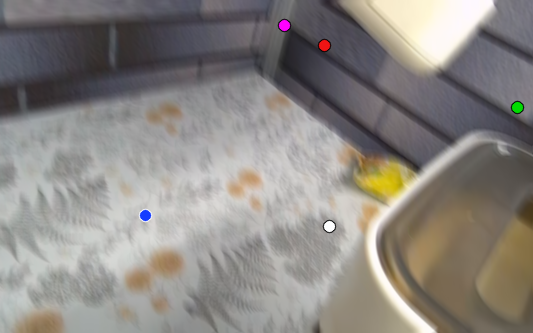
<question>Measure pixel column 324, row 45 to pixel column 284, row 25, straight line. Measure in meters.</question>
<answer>~0.119 metres.</answer>
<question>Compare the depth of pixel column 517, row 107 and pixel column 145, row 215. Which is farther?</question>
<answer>Pixel column 517, row 107.</answer>
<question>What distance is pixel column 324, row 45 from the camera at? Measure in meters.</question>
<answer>~0.945 metres.</answer>
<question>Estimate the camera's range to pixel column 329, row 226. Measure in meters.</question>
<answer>~0.641 metres.</answer>
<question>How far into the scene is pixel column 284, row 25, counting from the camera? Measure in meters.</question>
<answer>~0.998 metres.</answer>
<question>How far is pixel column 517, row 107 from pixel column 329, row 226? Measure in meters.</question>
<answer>~0.388 metres.</answer>
